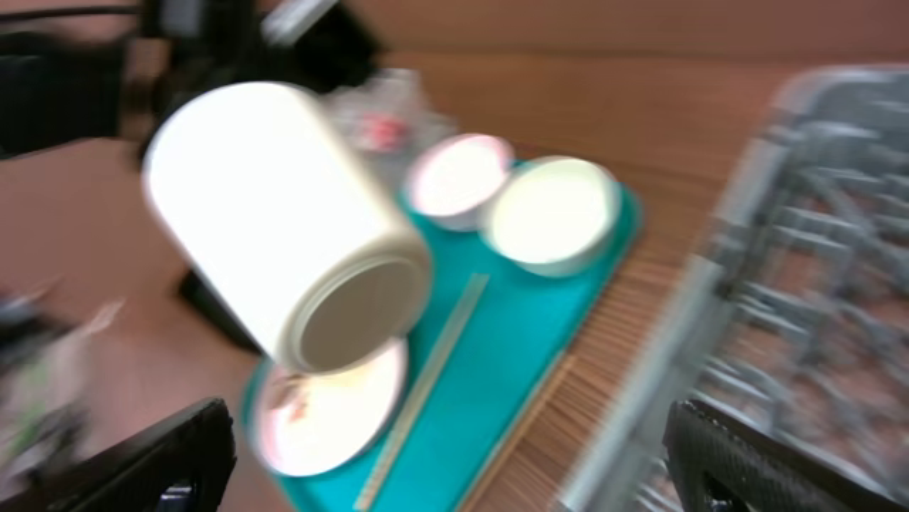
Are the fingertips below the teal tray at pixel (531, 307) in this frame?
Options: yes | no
yes
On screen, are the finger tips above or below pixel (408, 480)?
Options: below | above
above
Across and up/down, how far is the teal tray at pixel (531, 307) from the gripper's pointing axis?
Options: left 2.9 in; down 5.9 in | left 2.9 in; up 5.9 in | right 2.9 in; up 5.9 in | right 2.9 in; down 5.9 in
right 2.9 in; down 5.9 in
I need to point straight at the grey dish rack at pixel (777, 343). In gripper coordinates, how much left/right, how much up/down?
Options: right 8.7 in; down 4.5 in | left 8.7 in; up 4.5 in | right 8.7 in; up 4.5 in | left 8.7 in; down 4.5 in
right 8.7 in; down 4.5 in
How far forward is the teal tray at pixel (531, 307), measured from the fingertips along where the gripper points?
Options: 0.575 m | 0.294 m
0.294 m
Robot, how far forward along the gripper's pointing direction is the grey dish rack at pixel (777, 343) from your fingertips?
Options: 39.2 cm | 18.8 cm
18.8 cm
